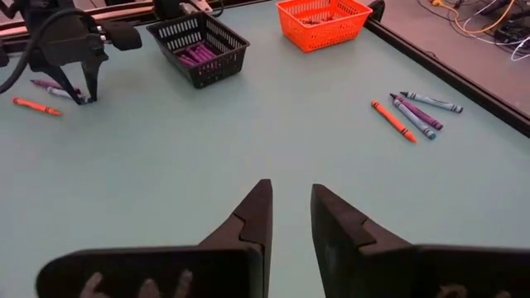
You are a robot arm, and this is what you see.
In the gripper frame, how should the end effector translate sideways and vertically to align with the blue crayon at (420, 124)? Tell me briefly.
Move the gripper 20.3 cm right and 4.2 cm down.
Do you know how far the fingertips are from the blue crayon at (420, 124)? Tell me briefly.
I estimate 34.1 cm.
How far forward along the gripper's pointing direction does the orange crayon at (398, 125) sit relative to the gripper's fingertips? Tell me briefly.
Roughly 26.3 cm.
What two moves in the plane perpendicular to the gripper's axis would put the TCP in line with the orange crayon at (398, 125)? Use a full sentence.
It's 16.9 cm right and 4.1 cm down in the gripper's frame.
